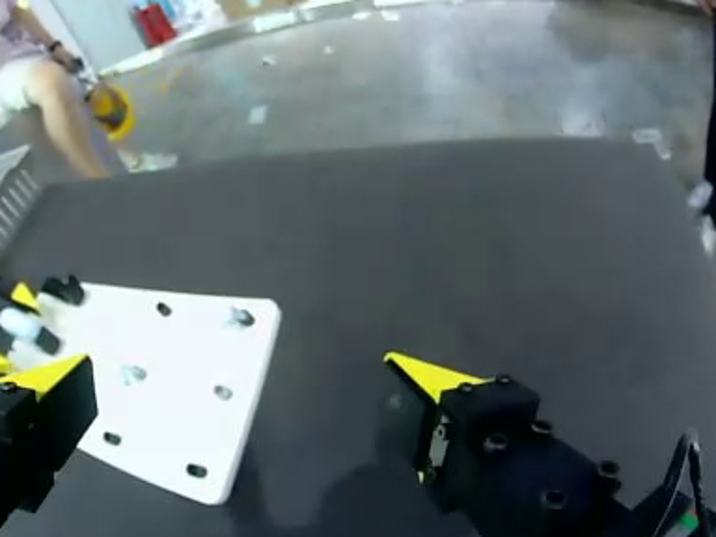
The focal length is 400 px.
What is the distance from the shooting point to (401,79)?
5.633 ft

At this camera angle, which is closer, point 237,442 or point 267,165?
point 237,442

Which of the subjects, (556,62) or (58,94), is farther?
(556,62)

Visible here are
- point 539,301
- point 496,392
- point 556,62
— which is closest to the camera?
point 496,392

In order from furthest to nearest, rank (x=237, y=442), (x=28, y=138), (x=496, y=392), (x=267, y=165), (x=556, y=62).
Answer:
(x=556, y=62)
(x=28, y=138)
(x=267, y=165)
(x=237, y=442)
(x=496, y=392)

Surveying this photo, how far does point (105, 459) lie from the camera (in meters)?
0.234

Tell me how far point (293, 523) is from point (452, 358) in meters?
0.144

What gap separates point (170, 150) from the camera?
5.817ft

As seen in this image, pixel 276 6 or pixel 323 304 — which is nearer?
pixel 323 304

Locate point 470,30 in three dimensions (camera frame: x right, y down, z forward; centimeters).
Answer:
(72.1, -128.1, 188.5)

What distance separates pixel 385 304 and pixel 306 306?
0.059 metres

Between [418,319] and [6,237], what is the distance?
58.7 centimetres

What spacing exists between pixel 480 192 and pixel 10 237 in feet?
2.085

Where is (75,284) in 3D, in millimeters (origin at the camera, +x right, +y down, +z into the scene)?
(-269, 22, 313)

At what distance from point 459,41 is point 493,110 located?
0.665m

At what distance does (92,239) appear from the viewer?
1.279 ft

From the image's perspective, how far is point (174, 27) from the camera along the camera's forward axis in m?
2.697

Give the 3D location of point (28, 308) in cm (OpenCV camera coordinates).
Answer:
(-32.0, 5.1, 29.3)

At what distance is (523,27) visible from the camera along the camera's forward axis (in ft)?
5.965

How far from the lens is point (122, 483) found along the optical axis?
0.227 meters

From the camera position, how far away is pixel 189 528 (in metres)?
0.208

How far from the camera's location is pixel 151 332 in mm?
297

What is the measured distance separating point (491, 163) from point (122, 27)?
353.0cm
